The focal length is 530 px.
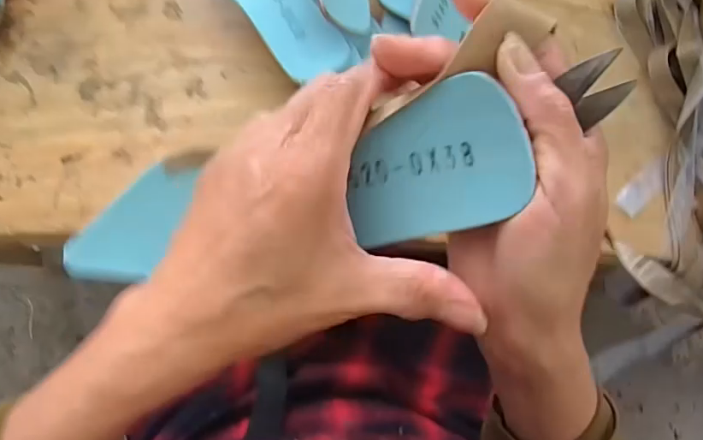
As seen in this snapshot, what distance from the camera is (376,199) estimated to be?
0.719 ft

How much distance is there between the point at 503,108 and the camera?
0.18 meters

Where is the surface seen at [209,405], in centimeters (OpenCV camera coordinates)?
(-11.5, 15.2, 40.2)

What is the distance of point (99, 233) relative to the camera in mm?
272

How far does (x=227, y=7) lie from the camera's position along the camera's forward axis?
42.1 cm

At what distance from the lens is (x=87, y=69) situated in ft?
1.29

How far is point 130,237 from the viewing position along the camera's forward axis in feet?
0.88

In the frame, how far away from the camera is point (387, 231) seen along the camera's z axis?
0.22 m

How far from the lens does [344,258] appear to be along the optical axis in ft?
0.64

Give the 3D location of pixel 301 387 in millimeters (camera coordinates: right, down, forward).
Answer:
(-40, 138, 418)

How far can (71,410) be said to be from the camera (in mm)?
182

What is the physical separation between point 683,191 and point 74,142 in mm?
540

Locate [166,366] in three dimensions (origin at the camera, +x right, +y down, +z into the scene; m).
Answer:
(-0.068, 0.054, 0.180)
